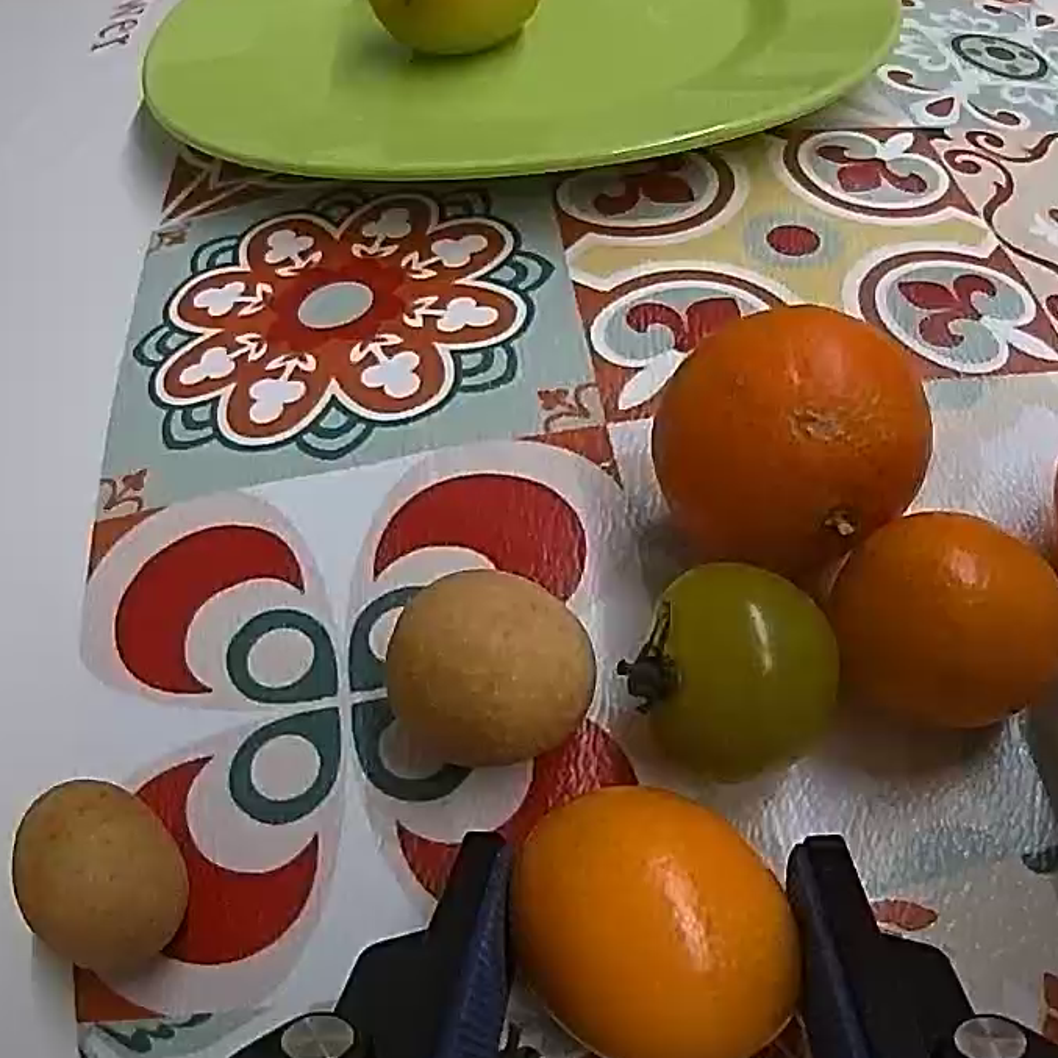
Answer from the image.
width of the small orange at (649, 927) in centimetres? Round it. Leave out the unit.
3
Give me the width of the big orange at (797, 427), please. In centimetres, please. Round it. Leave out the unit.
4
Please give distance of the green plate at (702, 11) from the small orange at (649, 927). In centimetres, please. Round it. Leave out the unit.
26
